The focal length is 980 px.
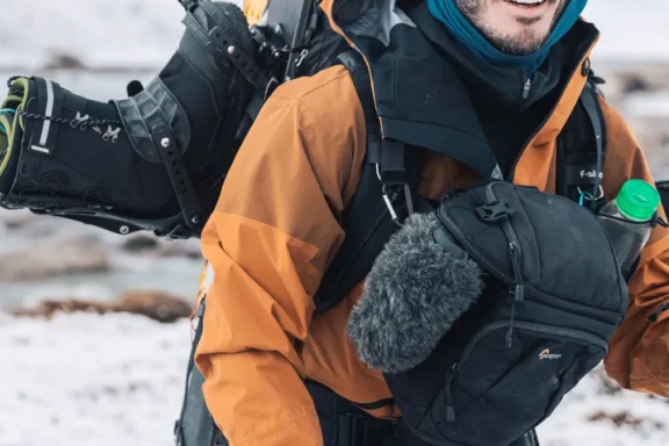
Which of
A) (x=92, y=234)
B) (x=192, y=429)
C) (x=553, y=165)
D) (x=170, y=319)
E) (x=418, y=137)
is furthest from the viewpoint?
(x=92, y=234)

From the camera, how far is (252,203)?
160 cm

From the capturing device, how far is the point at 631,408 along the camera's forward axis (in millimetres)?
4921

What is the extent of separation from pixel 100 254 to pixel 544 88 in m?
7.16

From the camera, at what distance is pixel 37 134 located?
185 centimetres

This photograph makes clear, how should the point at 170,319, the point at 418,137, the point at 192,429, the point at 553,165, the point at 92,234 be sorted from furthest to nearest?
the point at 92,234
the point at 170,319
the point at 192,429
the point at 553,165
the point at 418,137

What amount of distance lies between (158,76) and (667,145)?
976cm

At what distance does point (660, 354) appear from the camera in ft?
6.70

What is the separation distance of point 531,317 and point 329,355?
42cm

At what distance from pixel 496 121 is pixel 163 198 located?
0.69m

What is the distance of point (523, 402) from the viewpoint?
1662mm

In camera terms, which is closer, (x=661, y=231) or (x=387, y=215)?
(x=387, y=215)

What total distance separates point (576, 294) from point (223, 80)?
0.82 meters

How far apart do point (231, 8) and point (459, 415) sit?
92cm

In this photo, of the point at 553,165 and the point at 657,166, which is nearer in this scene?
the point at 553,165

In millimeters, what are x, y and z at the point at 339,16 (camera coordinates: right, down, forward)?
(10, -375, 1771)

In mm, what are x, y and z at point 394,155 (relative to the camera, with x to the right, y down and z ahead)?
(99, -114, 1645)

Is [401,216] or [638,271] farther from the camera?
[638,271]

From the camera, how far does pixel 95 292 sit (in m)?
7.83

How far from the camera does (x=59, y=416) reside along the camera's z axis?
4.90 m

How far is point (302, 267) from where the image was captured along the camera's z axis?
5.36 feet

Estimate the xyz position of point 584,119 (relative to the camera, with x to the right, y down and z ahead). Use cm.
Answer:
(48, -20, 194)

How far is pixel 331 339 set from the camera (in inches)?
71.2
